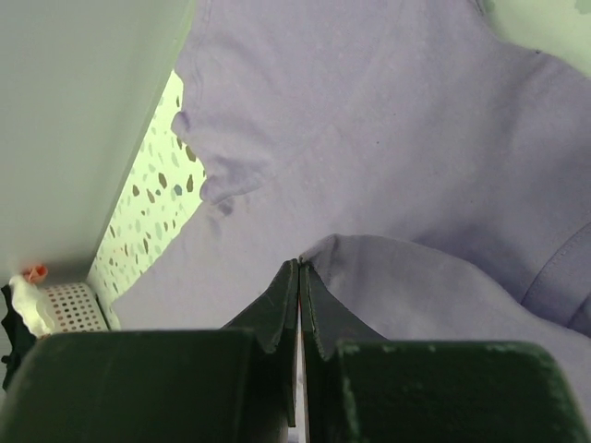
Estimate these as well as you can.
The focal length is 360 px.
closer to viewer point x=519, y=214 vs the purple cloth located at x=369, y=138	point x=519, y=214
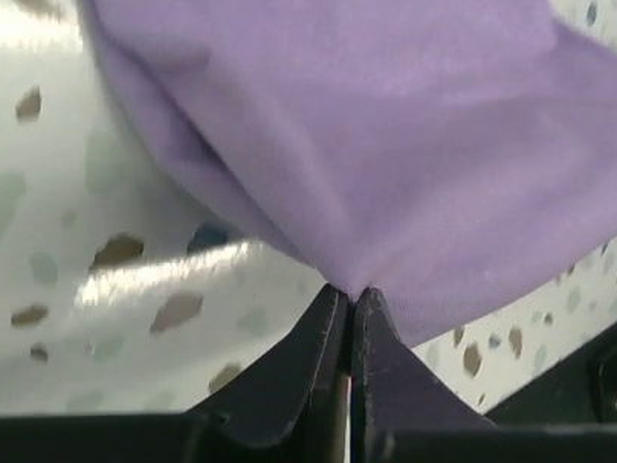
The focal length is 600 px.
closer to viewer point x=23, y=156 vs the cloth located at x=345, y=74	point x=23, y=156
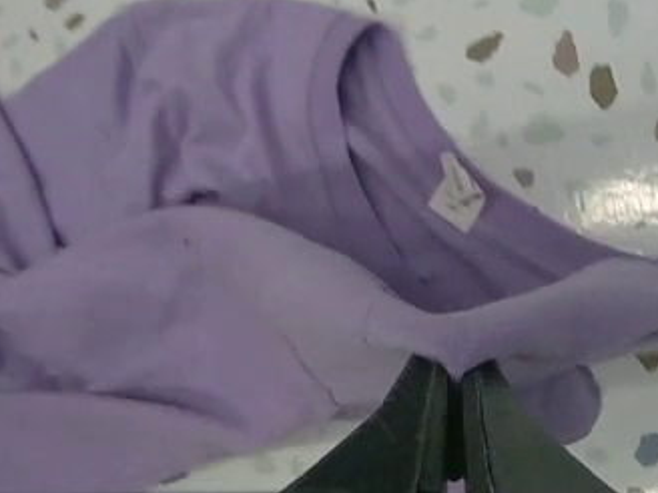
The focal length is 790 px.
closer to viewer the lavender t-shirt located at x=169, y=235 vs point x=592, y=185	point x=592, y=185
